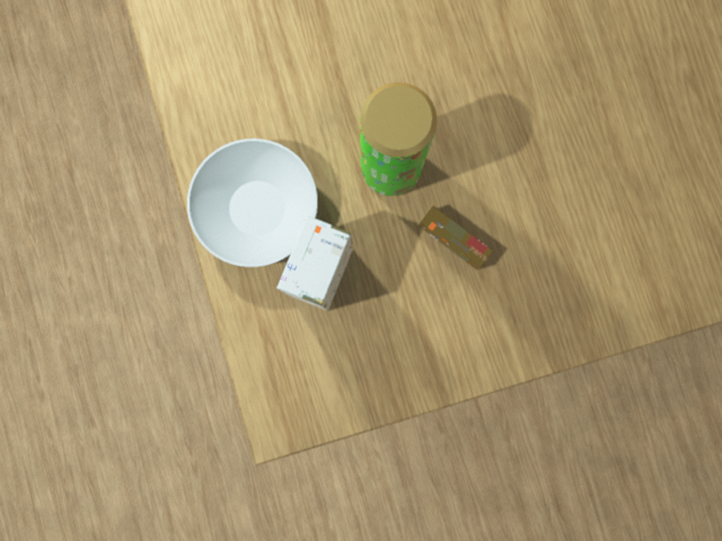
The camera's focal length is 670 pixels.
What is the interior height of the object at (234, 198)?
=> 1 inch
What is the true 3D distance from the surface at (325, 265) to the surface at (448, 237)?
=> 5 inches
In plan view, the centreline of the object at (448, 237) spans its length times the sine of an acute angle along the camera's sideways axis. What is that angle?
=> 51 deg
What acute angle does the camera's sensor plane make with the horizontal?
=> 6 deg
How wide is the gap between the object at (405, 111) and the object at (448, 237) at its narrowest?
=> 1 inch
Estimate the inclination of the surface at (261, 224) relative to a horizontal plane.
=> 0 deg
